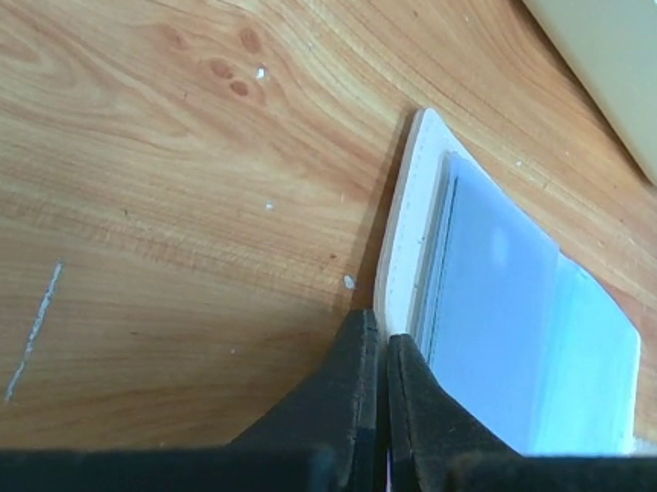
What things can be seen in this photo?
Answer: A wood-grain surface, a flat blue and white item that looks like an open card holder, a cream-coloured object and black gripper fingers.
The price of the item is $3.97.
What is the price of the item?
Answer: The item's price is $3.97.
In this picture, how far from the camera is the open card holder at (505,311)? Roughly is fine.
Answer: ~19 cm
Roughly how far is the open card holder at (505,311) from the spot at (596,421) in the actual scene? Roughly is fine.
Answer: ~7 cm
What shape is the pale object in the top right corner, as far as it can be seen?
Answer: The part in view has a long, straight edge running diagonally.
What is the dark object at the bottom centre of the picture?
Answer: A black two-fingered gripper
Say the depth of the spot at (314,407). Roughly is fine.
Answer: ~10 cm
